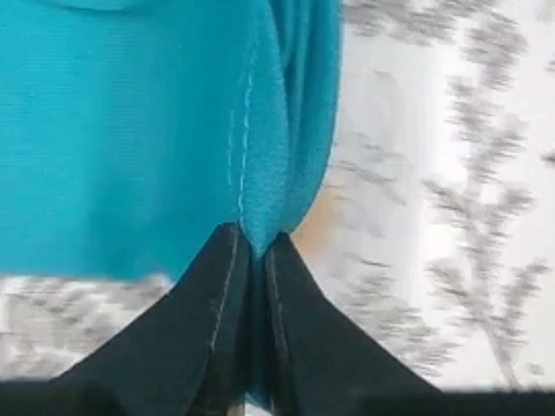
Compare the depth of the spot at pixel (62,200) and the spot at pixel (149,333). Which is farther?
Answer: the spot at pixel (62,200)
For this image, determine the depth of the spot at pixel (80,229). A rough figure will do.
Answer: roughly 9in
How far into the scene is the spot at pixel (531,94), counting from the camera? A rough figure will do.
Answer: roughly 10in
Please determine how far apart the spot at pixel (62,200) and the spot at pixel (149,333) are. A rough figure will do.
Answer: roughly 6in
